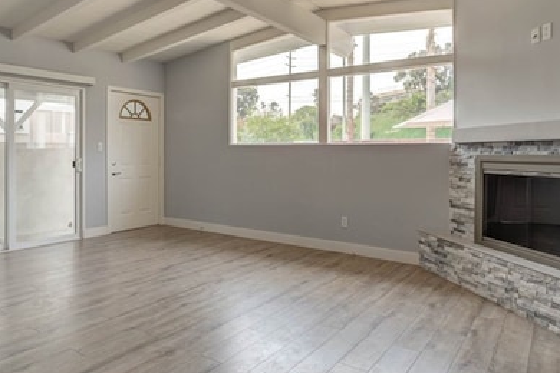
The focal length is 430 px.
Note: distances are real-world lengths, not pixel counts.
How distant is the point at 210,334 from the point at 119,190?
407 centimetres

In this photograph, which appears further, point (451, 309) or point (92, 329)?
point (451, 309)

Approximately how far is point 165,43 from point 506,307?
4744mm

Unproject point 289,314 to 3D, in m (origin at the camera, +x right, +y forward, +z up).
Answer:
(0.06, 3.27, -0.94)

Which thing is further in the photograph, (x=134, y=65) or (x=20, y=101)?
(x=134, y=65)

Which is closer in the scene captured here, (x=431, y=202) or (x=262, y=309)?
(x=262, y=309)

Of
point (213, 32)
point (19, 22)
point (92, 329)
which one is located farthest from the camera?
point (213, 32)

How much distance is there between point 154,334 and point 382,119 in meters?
3.41

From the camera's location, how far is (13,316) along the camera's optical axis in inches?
120

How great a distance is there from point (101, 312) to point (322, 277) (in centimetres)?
202

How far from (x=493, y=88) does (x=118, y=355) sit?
3754 millimetres

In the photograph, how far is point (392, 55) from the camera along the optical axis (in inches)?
192

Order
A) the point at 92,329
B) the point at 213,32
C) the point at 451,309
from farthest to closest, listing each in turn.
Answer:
the point at 213,32
the point at 451,309
the point at 92,329

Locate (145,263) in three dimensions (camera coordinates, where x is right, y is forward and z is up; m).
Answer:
(-1.45, 4.59, -0.82)

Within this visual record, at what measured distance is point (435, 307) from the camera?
3.51 meters

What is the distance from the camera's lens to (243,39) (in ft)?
19.5

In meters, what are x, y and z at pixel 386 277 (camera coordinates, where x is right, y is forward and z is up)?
(1.00, 4.27, -0.85)

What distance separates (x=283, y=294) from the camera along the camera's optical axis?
12.1 feet

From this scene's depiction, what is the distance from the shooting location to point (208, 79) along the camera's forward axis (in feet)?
20.8

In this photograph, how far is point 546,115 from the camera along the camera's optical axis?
11.7 ft

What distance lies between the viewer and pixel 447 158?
457 cm

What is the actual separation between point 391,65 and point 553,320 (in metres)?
2.89

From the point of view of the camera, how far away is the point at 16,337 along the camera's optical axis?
8.89 ft
